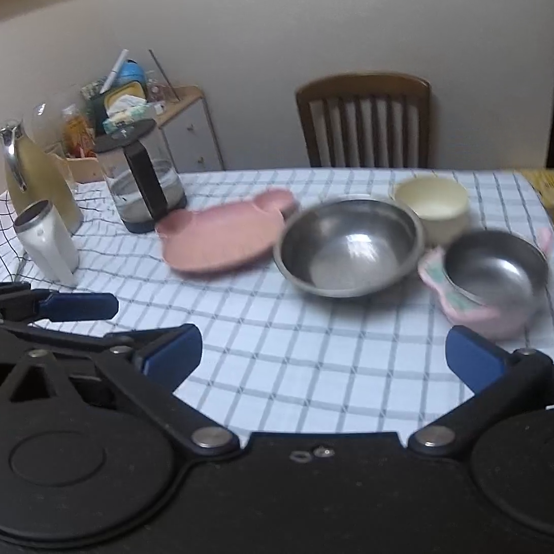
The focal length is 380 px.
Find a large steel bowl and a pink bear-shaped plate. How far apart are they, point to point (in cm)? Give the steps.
Large steel bowl: pixel (351, 247), depth ≈ 53.7 cm
Pink bear-shaped plate: pixel (224, 237), depth ≈ 59.9 cm
Difference in the image plane ≈ 20.1 cm
Depth difference = 59.9 - 53.7 = 6.2 cm
Total distance = sqrt(difference in the image plane^2 + depth difference^2) = sqrt(20.1^2 + 6.2^2) = 21.0 cm
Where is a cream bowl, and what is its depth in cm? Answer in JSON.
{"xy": [435, 201], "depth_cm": 56.9}
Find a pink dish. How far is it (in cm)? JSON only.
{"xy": [491, 285], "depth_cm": 40.9}
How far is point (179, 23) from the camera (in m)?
1.148
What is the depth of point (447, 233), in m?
0.497
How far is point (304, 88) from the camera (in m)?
1.185
